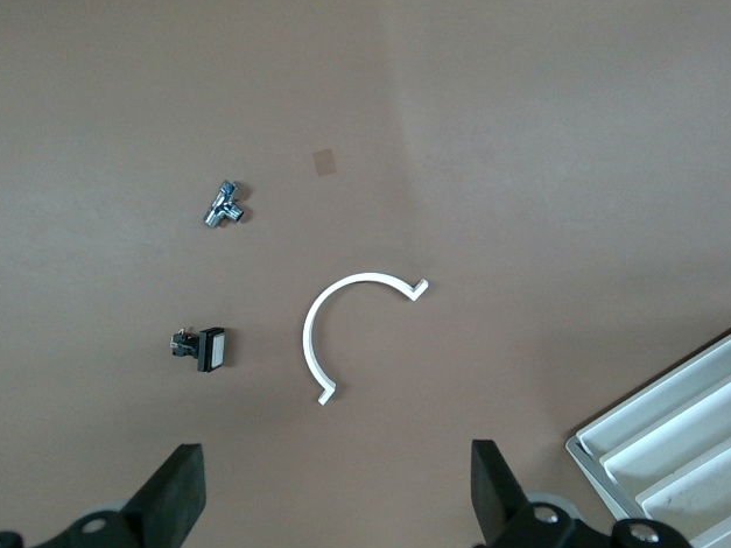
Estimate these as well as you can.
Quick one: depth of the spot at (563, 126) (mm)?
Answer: around 545 mm
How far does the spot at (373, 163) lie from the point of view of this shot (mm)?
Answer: around 554 mm
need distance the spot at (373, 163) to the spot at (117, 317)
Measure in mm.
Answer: around 379 mm
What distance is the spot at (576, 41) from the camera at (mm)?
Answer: around 537 mm
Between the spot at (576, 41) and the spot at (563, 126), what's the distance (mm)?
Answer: around 101 mm
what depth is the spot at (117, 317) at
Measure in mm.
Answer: around 575 mm
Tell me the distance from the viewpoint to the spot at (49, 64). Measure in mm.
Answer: around 555 mm
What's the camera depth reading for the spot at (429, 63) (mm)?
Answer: around 544 mm
